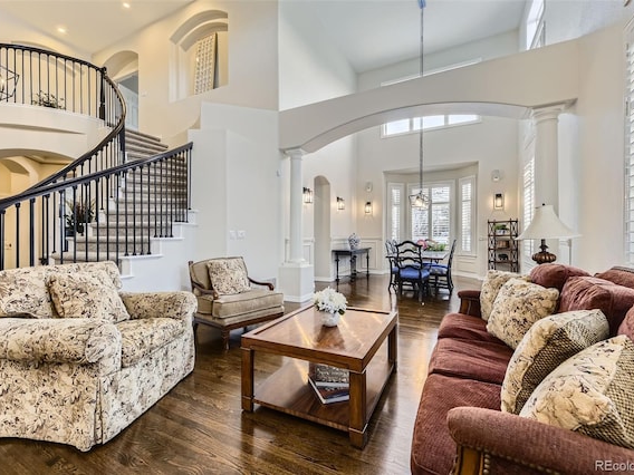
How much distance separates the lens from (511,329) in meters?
2.01

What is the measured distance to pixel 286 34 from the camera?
19.4ft

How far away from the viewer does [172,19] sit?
7.04 metres

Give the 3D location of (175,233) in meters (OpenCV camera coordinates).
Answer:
(-1.88, -0.05, 4.19)

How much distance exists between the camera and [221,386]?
2.44 meters

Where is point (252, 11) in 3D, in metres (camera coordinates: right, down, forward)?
(-1.21, -4.24, 5.94)

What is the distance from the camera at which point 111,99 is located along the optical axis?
244 inches

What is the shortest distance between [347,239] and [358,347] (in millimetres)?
6352

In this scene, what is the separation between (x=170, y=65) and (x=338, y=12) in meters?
3.86

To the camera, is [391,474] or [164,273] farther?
[164,273]

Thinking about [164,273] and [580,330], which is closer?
[580,330]

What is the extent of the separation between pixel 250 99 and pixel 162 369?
5.10m

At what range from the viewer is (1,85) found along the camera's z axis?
4991mm

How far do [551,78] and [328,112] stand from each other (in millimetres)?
2761

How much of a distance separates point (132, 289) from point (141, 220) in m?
0.84

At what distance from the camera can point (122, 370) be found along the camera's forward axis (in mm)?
1868

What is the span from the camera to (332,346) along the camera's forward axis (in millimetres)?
1987

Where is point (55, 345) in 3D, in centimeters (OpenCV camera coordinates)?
(-136, 56, 162)

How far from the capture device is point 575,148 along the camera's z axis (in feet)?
11.3

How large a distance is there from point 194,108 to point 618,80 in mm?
6671

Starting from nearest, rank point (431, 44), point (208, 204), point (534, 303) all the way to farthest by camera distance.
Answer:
1. point (534, 303)
2. point (208, 204)
3. point (431, 44)

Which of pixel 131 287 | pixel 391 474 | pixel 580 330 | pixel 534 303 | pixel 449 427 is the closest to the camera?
pixel 449 427

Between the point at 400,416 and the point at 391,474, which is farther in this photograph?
the point at 400,416
